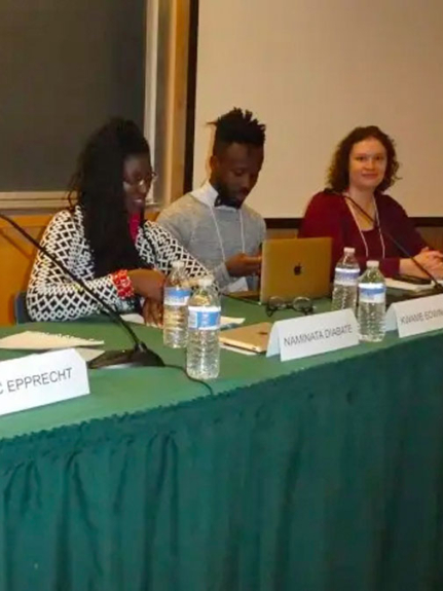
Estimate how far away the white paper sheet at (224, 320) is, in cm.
188.9
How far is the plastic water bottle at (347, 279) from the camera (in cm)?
196.9
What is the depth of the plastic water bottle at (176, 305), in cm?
166.5
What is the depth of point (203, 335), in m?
1.458
